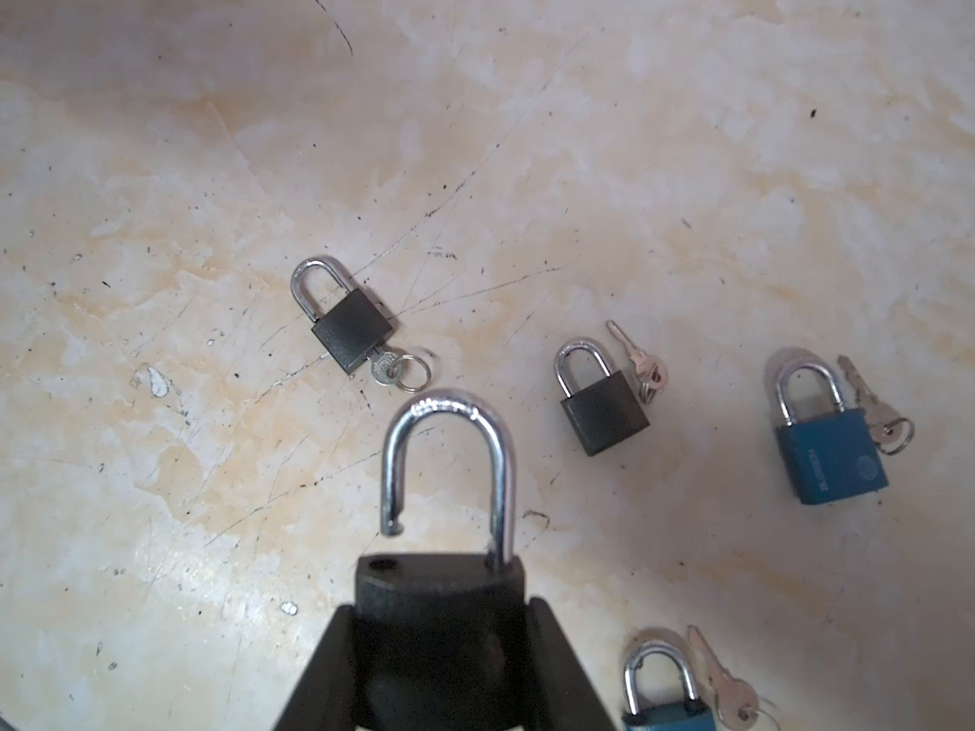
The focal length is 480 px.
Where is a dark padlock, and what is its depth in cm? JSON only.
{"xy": [439, 605], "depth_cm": 8.3}
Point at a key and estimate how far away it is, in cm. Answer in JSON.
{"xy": [649, 369], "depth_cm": 24.1}
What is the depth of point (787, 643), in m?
0.217
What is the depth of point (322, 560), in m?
0.231
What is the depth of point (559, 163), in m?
0.265
